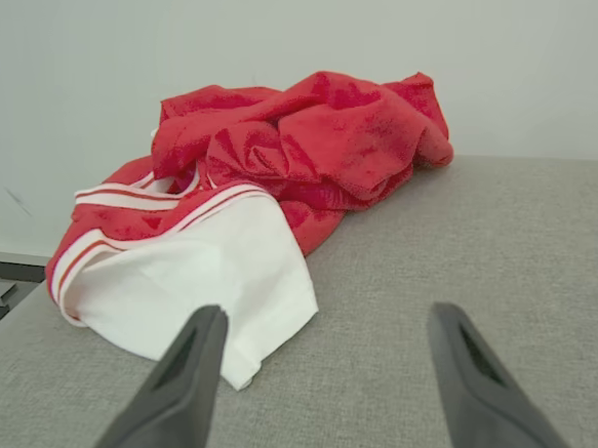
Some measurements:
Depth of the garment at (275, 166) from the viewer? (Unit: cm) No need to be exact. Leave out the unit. 31
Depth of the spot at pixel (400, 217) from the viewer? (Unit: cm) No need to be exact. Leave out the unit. 34
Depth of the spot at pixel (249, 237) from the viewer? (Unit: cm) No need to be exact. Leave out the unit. 26
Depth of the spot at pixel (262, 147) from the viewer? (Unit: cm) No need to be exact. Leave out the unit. 33
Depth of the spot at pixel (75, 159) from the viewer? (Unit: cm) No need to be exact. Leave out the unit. 81
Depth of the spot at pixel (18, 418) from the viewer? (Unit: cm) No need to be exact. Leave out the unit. 24
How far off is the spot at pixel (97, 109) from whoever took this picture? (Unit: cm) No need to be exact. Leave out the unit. 75
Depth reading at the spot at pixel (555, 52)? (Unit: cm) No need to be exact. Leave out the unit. 55
